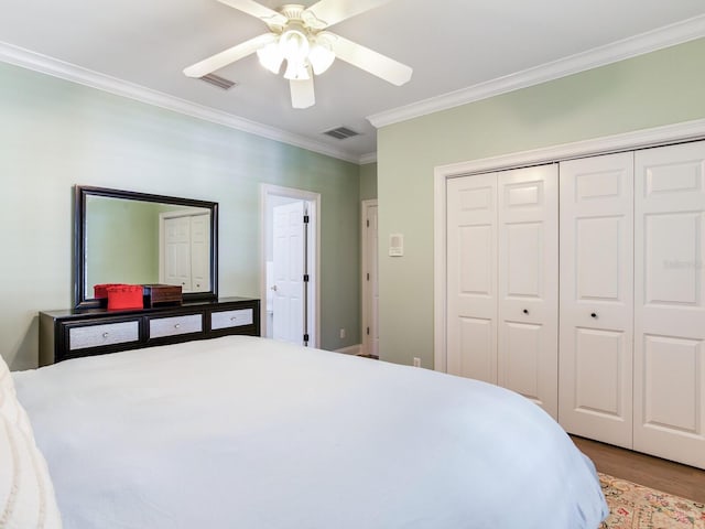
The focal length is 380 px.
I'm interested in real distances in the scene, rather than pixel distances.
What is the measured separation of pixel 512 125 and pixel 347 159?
237 centimetres

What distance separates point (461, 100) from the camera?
10.5 ft

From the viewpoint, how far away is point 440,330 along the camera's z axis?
335cm

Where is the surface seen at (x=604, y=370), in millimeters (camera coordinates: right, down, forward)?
(1718, 726, 2615)

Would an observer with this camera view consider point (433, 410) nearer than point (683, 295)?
Yes

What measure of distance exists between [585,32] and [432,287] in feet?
6.77

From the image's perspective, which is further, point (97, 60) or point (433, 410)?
point (97, 60)

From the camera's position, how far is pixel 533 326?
292 centimetres

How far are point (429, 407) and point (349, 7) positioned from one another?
164cm

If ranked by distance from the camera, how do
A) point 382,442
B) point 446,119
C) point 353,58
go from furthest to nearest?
point 446,119
point 353,58
point 382,442

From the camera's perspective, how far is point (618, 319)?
2.55 m

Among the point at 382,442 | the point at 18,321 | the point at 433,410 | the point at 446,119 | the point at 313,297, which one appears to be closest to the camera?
the point at 382,442

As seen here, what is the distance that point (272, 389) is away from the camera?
4.42 feet

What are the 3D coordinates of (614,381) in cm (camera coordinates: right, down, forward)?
(176, 79, 258)

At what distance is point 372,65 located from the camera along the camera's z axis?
6.59 ft

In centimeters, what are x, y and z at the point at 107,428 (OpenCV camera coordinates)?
(-66, 44, 103)

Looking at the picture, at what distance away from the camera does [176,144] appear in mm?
3340

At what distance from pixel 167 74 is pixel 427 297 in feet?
8.96

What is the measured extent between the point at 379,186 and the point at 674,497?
303 centimetres

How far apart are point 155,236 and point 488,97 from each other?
116 inches

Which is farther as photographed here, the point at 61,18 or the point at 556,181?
the point at 556,181

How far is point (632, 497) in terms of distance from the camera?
201 centimetres

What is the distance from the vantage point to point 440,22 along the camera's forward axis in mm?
2232
